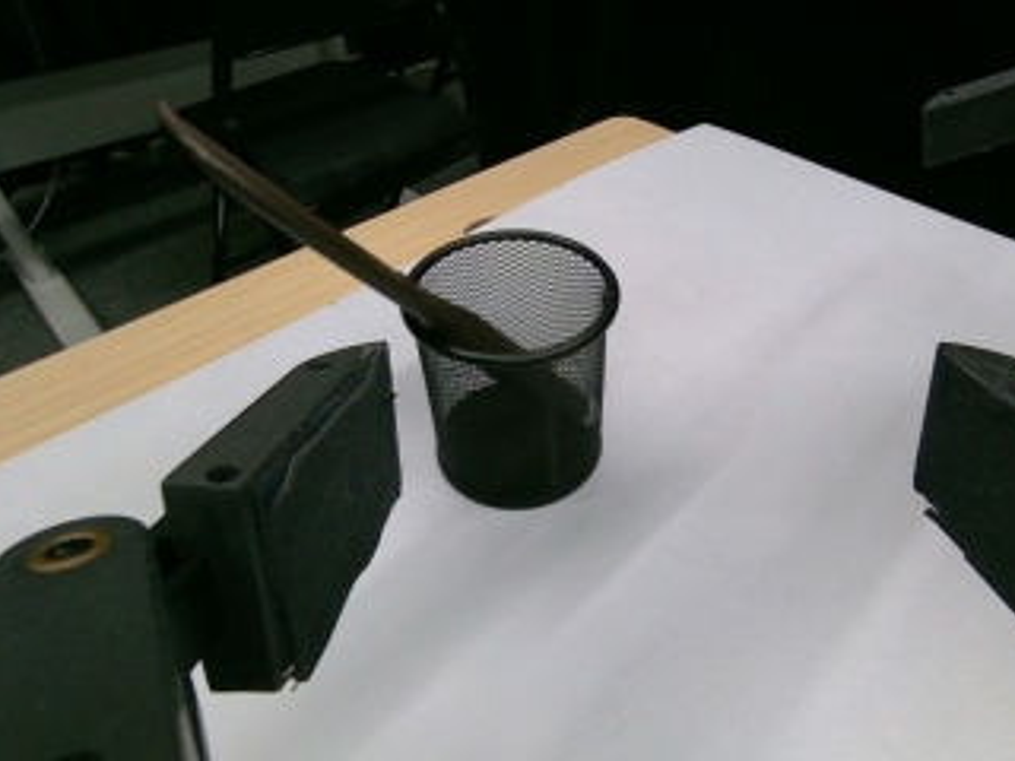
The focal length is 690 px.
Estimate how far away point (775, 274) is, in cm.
47.5
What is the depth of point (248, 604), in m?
0.070
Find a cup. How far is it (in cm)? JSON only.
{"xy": [515, 404], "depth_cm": 27.6}
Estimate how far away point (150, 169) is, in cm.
182.0
